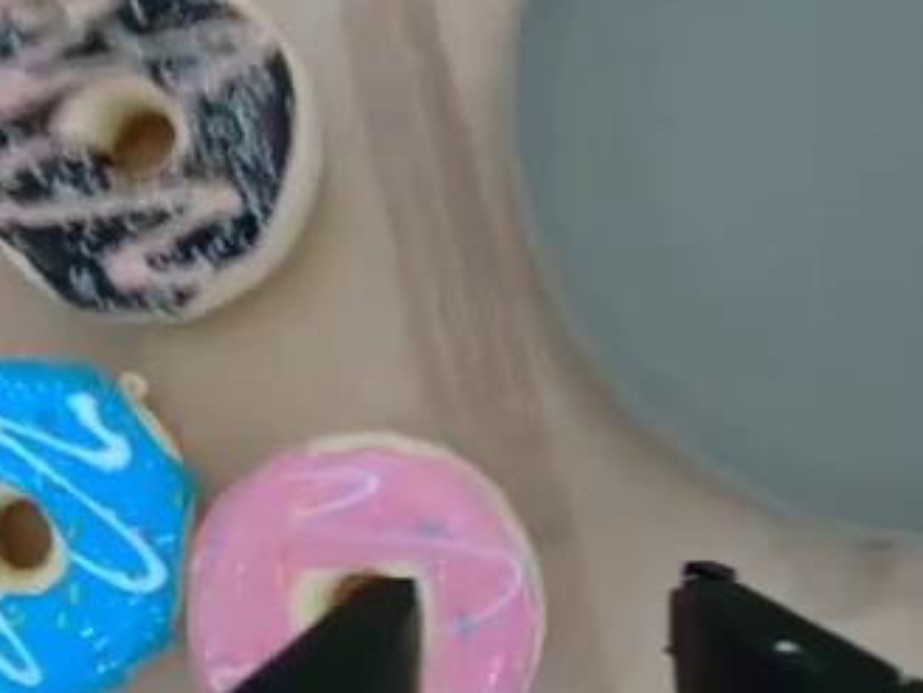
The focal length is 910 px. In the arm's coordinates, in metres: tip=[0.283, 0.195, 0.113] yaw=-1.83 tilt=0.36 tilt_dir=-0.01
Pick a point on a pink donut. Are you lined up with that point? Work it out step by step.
Pink donut: pixel (460, 550)
Going straight down, the gripper lands at: (543, 513)
Gap right in the picture ≈ -0.017 m
Gap up in the picture ≈ -0.005 m
Picture right, in the arm's axes = (cos(yaw), sin(yaw)) = (cos(-1.83), sin(-1.83)) = (-0.256, -0.967)
Picture up, in the arm's axes = (-sin(yaw), cos(yaw)) = (0.967, -0.256)
Move = gap right × picture right + gap up × picture up = -0.017 × (-0.256, -0.967) + (-0.005) × (0.967, -0.256) = (0.000, 0.018) m
Target = tip + move = (0.283, 0.195) + (0.000, 0.018) = (0.283, 0.213) m
Length of the move = √(0.000² + 0.018²) = 0.018 m
Lined up (within 0.02 m)? 0.018 < 0.02, so yes
